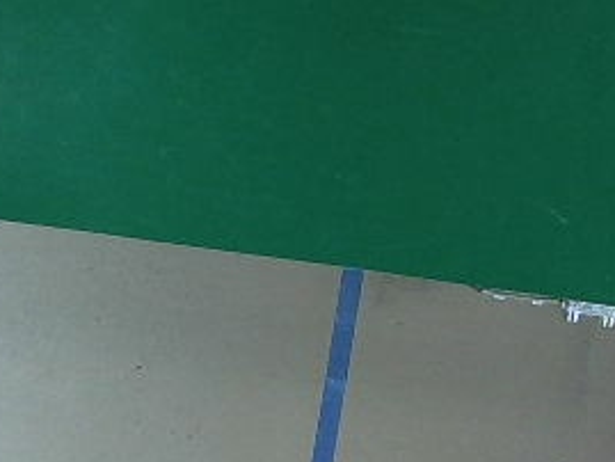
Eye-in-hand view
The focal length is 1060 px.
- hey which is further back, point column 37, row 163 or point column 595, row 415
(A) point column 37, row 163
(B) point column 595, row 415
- B
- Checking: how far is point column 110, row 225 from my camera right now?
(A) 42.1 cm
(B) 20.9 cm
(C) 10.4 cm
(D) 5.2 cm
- A
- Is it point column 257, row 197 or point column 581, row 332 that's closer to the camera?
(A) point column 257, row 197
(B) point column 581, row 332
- A
